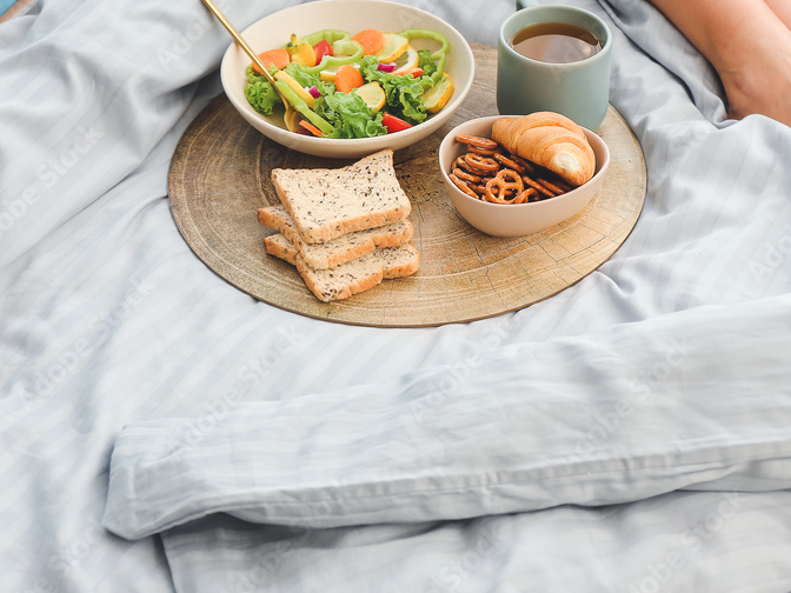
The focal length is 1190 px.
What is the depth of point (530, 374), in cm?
75.2
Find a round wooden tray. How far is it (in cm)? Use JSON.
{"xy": [440, 234], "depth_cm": 90.5}
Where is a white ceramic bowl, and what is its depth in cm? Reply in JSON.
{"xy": [345, 22], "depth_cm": 105.1}
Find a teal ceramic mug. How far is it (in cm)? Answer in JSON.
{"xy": [554, 74], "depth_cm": 92.8}
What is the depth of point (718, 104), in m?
1.047
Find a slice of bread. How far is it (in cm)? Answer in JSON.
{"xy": [338, 242], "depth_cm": 86.7}
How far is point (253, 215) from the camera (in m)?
0.910
